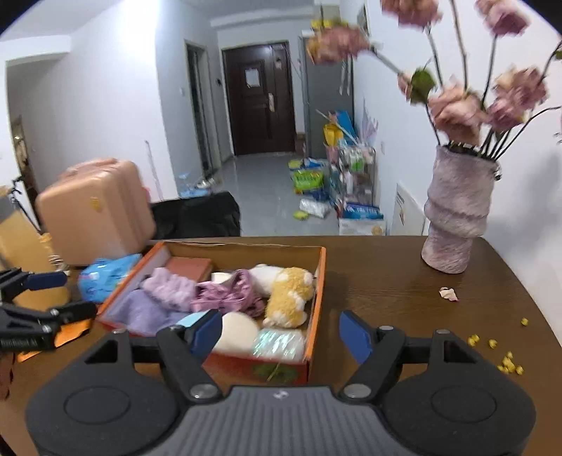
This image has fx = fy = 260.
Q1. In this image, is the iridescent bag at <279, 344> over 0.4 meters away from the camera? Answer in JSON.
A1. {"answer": false}

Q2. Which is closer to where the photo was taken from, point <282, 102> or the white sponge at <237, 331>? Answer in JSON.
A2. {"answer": "white sponge at <237, 331>"}

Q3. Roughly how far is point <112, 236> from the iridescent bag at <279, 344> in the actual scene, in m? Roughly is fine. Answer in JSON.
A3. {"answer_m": 0.44}

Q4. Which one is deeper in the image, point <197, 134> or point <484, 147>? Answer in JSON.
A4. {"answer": "point <197, 134>"}

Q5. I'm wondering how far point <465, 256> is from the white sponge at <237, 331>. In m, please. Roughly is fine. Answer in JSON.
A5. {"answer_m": 0.44}

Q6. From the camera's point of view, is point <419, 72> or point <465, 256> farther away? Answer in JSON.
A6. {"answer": "point <465, 256>"}

